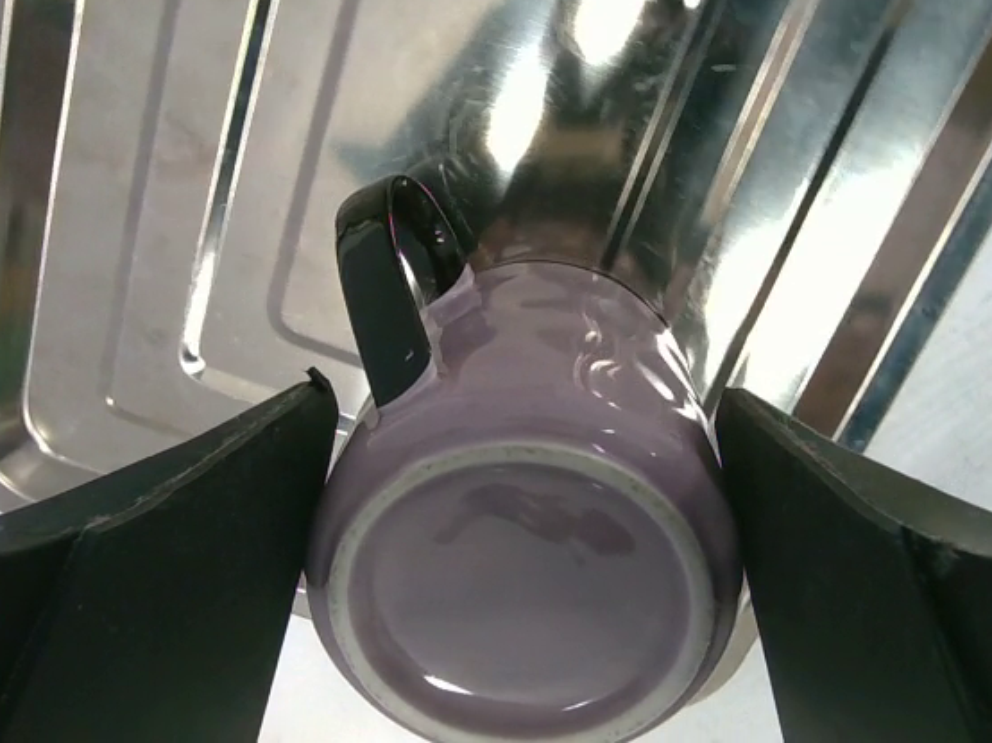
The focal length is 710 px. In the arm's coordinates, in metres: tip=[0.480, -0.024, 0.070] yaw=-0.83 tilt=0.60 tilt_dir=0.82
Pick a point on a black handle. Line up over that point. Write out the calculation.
Black handle: at (389, 222)
Spot straight below the gripper: (522, 402)
Error right in the image ≈ -0.024 m
Error up in the image ≈ 0.039 m
Image right, in the arm's axes = (cos(yaw), sin(yaw)) = (cos(-0.83), sin(-0.83)) = (0.675, -0.738)
Image up, in the arm's axes = (-sin(yaw), cos(yaw)) = (0.738, 0.675)
Move = error right × image right + error up × image up = -0.024 × (0.675, -0.738) + 0.039 × (0.738, 0.675) = (0.013, 0.044) m
Target = tip + move = (0.480, -0.024) + (0.013, 0.044) = (0.493, 0.020) m
Length of the move = √(0.013² + 0.044²) = 0.046 m
Lined up before moving (within 0.02 m)? 0.046 ≥ 0.02, so no
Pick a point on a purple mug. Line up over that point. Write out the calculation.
Purple mug: at (523, 568)
Spot straight below the gripper: (522, 402)
Error right in the image ≈ 0.004 m
Error up in the image ≈ -0.012 m
Image right, in the arm's axes = (cos(yaw), sin(yaw)) = (cos(-0.83), sin(-0.83)) = (0.675, -0.738)
Image up, in the arm's axes = (-sin(yaw), cos(yaw)) = (0.738, 0.675)
Move = error right × image right + error up × image up = 0.004 × (0.675, -0.738) + (-0.012) × (0.738, 0.675) = (-0.006, -0.011) m
Target = tip + move = (0.480, -0.024) + (-0.006, -0.011) = (0.474, -0.035) m
Length of the move = √((-0.006)² + (-0.011)²) = 0.013 m
Lined up before moving (within 0.02 m)? 0.013 < 0.02, so yes
